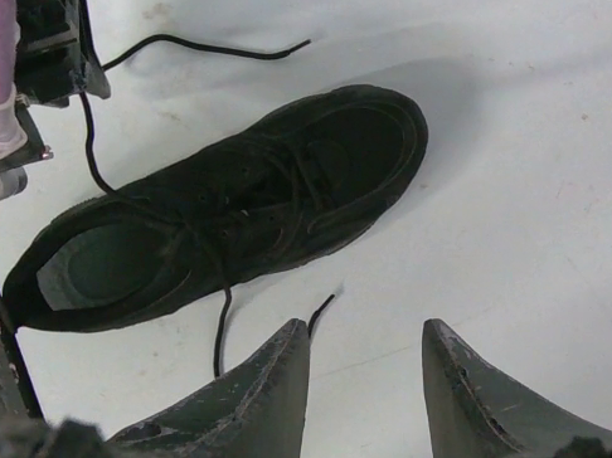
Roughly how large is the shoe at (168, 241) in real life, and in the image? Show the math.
True span ≈ 26.1 cm
Opposite edges: (7, 314), (425, 127)
Span in pixels = √((425 - 7)² + (314 - 127)²) = 458 px
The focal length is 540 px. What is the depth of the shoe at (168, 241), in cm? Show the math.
Depth = focal length × true span / span in pixels = 540 × 26.1 / 458 = 30.8 cm
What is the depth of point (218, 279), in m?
0.331
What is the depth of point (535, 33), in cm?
40.0
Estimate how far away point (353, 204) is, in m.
0.345
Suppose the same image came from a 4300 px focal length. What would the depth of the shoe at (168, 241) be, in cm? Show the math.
Depth = focal length × true span / span in pixels = 4300 × 26.1 / 458 = 245.0 cm
